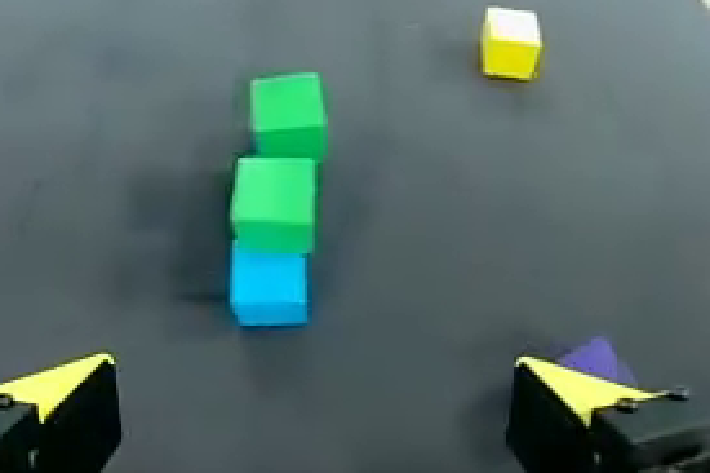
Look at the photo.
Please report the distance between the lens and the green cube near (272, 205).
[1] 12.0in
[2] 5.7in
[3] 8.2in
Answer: [3]
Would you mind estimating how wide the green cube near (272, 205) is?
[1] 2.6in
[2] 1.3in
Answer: [2]
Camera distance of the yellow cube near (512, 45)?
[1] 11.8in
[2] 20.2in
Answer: [1]
